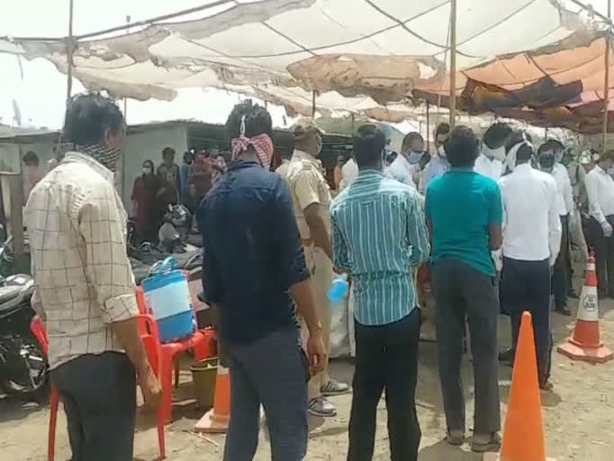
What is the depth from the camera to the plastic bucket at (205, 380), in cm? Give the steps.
Opposite edges: (203, 359), (203, 409)
True span across the view ≈ 36.2 cm
Apparent span = 409 − 359 = 50 px
Focal length ≈ 700 px
Distance = focal length × true span / apparent span = 700 × 36.2 / 50 = 506.8 cm
